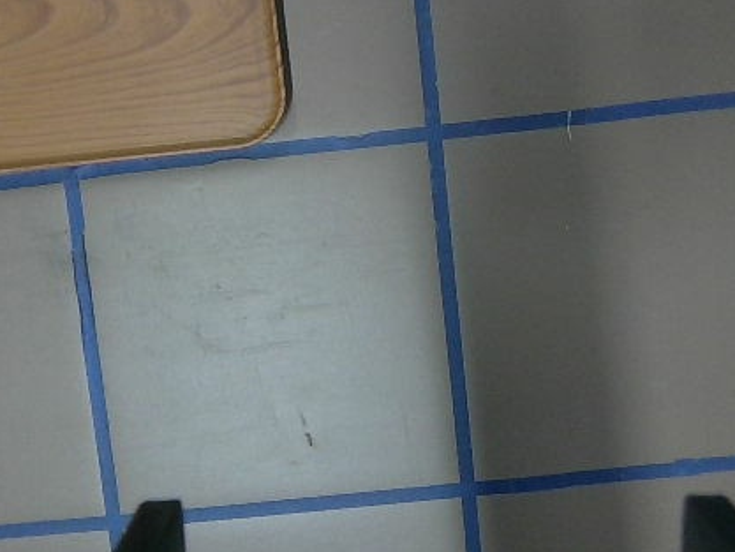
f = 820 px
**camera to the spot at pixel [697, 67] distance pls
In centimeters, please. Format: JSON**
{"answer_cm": 51.4}

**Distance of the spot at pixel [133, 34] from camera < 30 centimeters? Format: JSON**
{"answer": false}

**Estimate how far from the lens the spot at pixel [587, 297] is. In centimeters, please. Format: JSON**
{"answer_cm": 53.7}

